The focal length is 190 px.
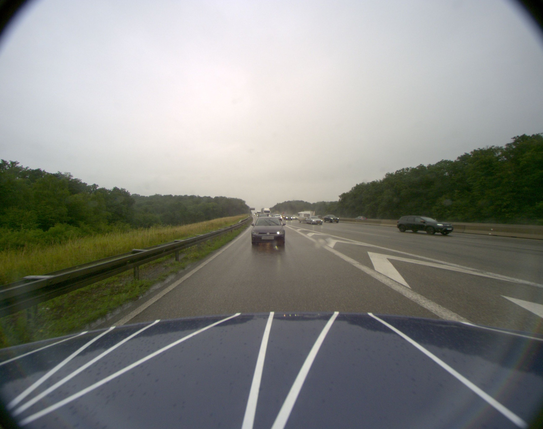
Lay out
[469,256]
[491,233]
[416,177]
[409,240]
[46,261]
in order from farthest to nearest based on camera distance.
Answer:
[416,177] > [491,233] > [409,240] > [469,256] > [46,261]

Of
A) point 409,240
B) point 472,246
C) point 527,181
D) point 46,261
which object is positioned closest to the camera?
point 46,261

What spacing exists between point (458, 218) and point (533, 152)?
20.1m

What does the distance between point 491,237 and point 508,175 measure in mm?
47373

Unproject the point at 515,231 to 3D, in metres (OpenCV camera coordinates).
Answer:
(19.72, 1.22, 15.51)

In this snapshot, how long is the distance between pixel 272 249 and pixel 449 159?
9014cm

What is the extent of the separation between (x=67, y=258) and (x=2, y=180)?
37707 millimetres

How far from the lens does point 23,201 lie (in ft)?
91.0

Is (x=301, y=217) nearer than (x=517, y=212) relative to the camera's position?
Yes

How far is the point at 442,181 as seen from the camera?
234ft

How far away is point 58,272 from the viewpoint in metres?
5.94

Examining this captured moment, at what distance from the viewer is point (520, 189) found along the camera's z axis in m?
44.5

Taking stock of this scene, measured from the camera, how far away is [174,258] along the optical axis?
6524 mm

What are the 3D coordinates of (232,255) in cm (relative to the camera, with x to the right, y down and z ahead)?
(-166, 162, 799)

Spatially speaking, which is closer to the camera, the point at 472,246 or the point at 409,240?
the point at 472,246

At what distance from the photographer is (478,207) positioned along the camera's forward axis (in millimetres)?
52439

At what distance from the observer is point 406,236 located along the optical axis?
14.7 m

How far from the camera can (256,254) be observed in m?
8.16

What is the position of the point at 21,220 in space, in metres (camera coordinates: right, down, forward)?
(-27.47, 0.46, 20.82)

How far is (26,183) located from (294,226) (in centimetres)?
4228

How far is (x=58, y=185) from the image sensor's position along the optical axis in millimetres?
35356

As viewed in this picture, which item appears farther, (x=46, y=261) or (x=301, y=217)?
(x=301, y=217)

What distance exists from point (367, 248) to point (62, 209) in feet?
162
